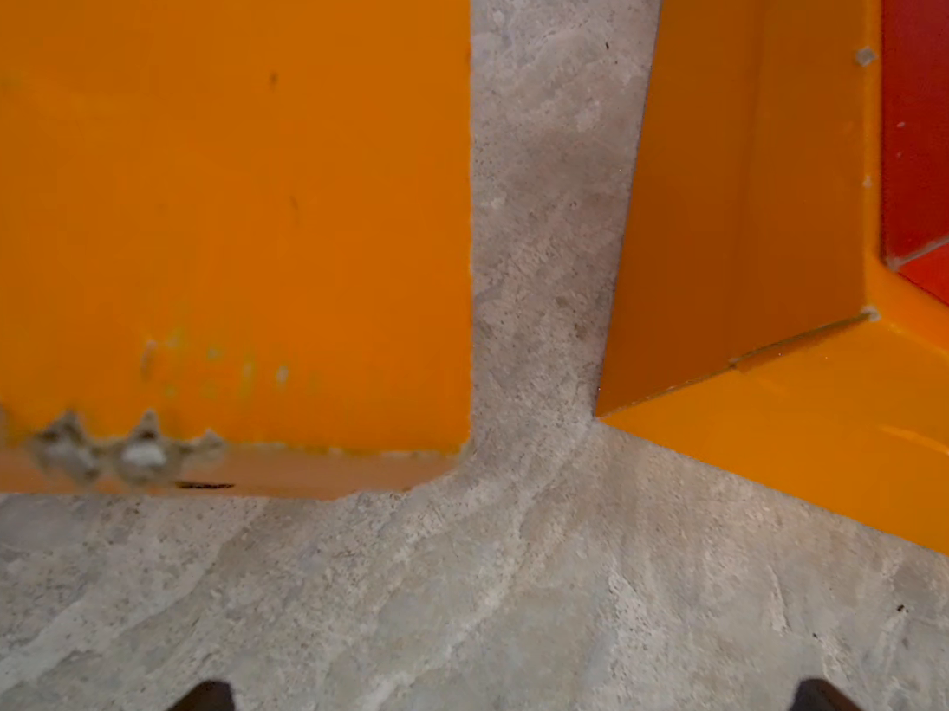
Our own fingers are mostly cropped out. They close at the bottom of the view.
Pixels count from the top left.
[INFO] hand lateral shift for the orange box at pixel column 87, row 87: 54 mm left
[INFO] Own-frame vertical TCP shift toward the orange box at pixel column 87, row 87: Up
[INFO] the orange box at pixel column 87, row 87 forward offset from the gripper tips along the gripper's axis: 18 mm
